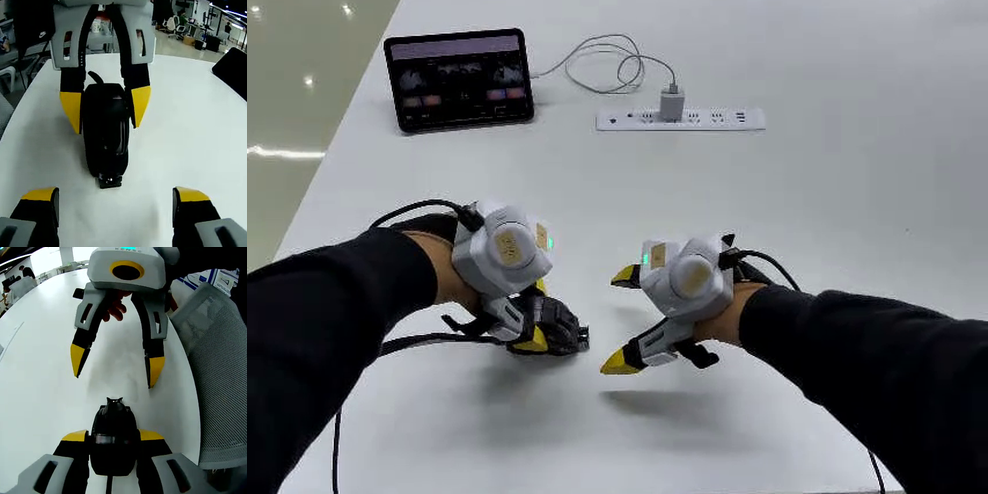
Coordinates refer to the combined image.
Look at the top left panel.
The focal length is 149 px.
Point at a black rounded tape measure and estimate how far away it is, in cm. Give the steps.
Position in the image: (105, 123)
Endpoints: (82, 129), (128, 131)
Size in the image = sqrt((128 - 82)^2 + (131 - 129)^2) = 46 px
Real size ≈ 4.3 cm
Distance from the camera = focal length * real size / size in the image = 149 * 4.3 / 46 = 13.9 cm
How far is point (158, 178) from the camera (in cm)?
15.9
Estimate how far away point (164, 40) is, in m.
3.605
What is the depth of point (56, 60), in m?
0.119
